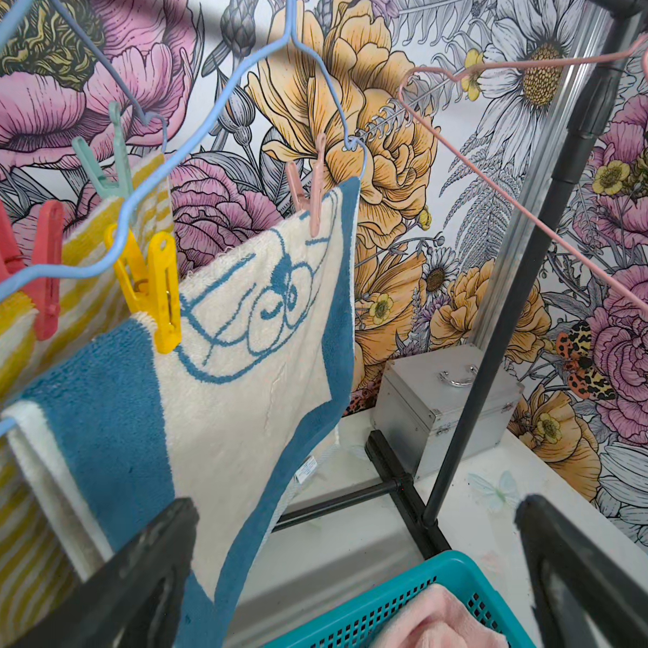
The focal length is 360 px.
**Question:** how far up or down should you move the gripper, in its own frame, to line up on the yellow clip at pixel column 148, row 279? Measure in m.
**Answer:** up: 0.030 m

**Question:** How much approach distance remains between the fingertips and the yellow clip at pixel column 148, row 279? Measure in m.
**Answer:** roughly 0.082 m

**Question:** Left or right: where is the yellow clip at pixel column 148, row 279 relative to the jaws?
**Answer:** left

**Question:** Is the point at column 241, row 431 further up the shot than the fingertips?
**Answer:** yes

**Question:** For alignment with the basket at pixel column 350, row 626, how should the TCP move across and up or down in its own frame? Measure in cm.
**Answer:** left: 1.4 cm, down: 39.2 cm

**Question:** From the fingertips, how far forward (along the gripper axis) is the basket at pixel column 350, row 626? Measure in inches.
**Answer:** roughly 6.1 in

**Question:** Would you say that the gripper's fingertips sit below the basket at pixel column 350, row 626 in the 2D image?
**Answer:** no

